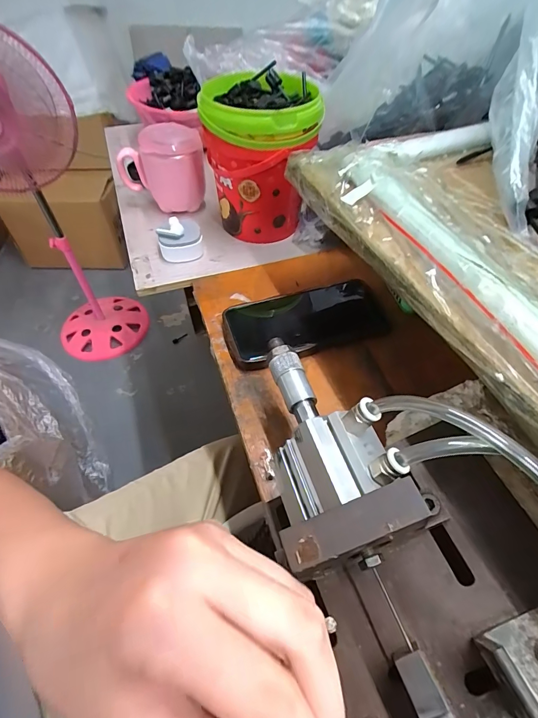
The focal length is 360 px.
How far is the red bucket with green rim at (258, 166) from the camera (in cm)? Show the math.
Edge pixels: (266, 68), (266, 244)
Physical size ≈ 21.3 cm
Size in pixels = 244 - 68 = 176 px
Distance = focal length * physical size / size in pixels = 360 * 21.3 / 176 = 43.6 cm
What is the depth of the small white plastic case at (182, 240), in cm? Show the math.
Edge pixels: (157, 240), (202, 240)
Physical size ≈ 5.6 cm
Size in pixels = 202 - 157 = 45 px
Distance = focal length * physical size / size in pixels = 360 * 5.6 / 45 = 44.8 cm
